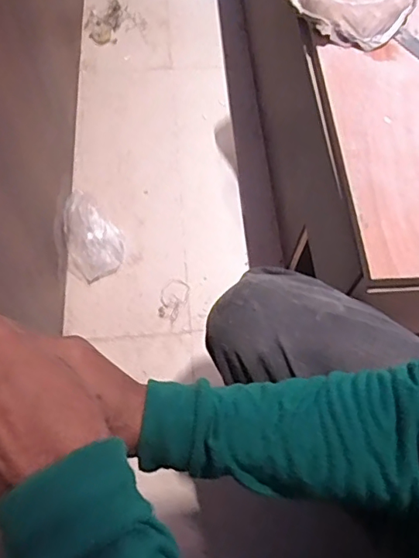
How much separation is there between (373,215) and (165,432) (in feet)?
1.03

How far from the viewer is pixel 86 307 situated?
0.83 m

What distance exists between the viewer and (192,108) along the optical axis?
1.01 m

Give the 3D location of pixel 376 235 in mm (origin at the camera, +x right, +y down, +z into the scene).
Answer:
(174, -46, 516)

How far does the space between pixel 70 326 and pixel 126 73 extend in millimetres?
567

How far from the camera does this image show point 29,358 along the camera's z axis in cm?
26.8

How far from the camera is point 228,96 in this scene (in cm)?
105.0

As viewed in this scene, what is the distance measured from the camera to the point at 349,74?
0.61 m

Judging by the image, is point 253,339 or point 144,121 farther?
point 144,121

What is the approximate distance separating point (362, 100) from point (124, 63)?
2.103 feet

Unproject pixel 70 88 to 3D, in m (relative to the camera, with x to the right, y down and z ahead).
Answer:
(-0.287, -0.392, 0.996)

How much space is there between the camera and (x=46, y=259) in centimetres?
74.0

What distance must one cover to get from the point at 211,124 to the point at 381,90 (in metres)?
0.46

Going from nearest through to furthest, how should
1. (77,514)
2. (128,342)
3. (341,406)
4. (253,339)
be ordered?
(77,514)
(341,406)
(253,339)
(128,342)

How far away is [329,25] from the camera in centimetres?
62.3

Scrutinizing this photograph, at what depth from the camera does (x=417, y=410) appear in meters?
0.36

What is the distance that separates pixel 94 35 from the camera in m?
1.09

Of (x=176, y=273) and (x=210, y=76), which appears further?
(x=210, y=76)

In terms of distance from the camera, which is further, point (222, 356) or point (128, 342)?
point (128, 342)

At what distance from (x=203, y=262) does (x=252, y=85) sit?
430 millimetres

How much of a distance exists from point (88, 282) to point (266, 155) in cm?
42.7

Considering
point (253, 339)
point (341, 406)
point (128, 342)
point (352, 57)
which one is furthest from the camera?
point (128, 342)

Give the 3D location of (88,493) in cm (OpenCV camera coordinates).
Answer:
(-6.0, 10.5, 26.0)
